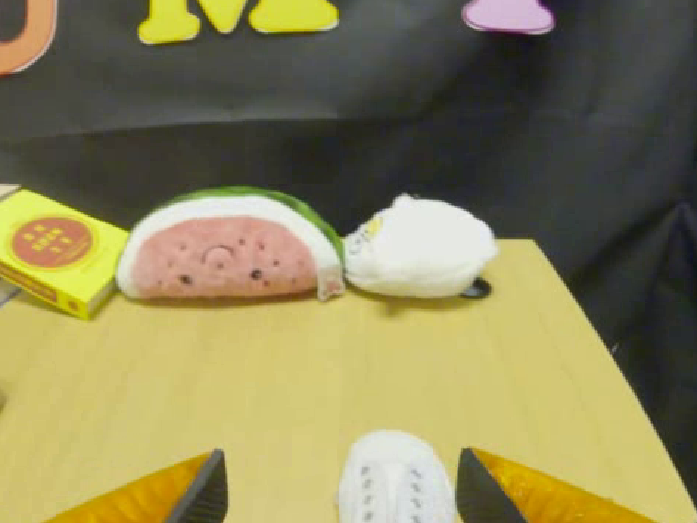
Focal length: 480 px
(1) Imagine someone sliding the plush watermelon slice over to the red round emblem. Right or left, in the image? Format: JSON
Solution: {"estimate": "left"}
(2) Is the 400 millimetres finger gap wide enough to fit the white rounded plush toy? Format: JSON
Solution: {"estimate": true}
(3) which direction does the white rounded plush toy need to be dragged to reach the red round emblem, right or left? Format: JSON
Solution: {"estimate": "left"}
